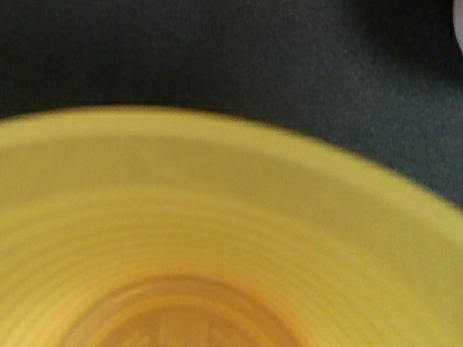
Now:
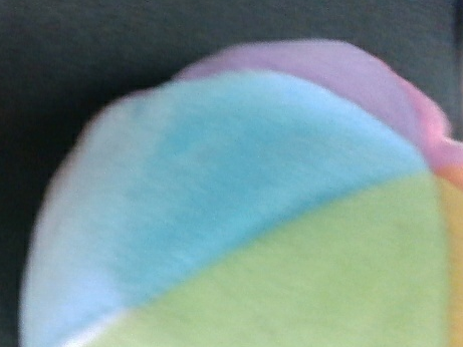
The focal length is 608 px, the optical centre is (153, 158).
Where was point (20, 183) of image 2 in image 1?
out of view
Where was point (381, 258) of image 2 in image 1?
out of view
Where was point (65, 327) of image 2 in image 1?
out of view
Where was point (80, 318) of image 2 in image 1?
out of view
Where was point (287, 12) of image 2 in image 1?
out of view
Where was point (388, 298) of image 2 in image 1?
out of view
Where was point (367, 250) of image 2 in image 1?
out of view
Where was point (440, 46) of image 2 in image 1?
out of view
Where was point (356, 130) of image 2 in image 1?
out of view
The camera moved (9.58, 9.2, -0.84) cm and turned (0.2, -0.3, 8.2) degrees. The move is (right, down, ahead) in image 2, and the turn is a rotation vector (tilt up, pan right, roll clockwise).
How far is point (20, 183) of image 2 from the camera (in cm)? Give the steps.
Match in image 1: out of view, so can't triangulate
Depth ≈ 19.7 cm
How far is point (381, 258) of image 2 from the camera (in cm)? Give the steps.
Match in image 1: out of view, so can't triangulate
Depth ≈ 9.2 cm
